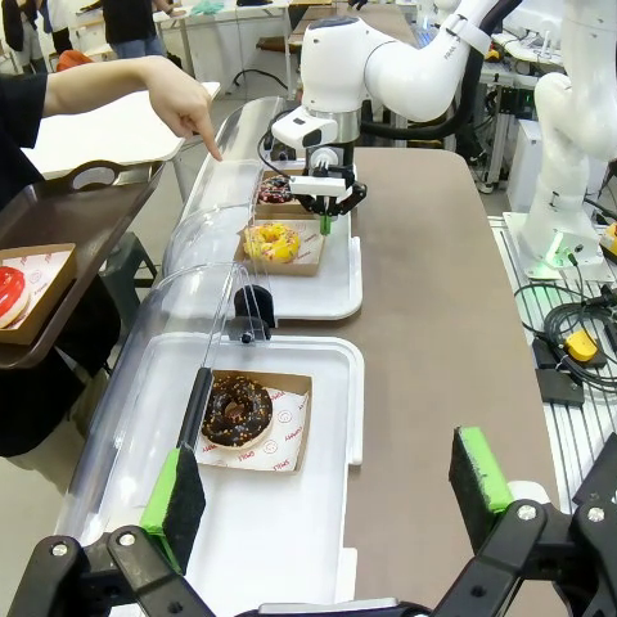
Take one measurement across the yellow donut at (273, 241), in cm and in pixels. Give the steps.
Actual span ~ 9.1 cm
Edge pixels: (244, 242), (298, 242)
Span in the image = 298 - 244 = 54 px
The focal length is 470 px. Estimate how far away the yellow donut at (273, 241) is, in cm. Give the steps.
Distance from the camera = focal length * actual span / span in the image = 470 * 9.1 / 54 = 79.2 cm
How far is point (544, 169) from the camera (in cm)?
81.9
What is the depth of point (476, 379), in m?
0.583
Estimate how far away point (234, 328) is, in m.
0.616
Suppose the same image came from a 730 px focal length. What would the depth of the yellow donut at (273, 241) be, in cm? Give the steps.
Distance from the camera = focal length * actual span / span in the image = 730 * 9.1 / 54 = 123.0 cm
